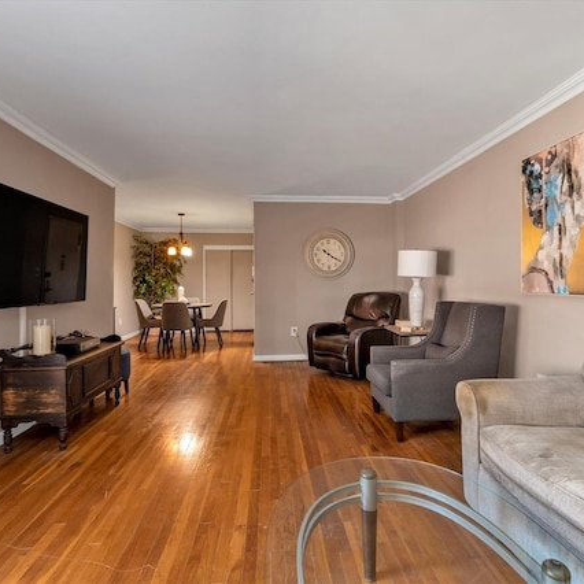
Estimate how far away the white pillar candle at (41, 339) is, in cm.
278.7
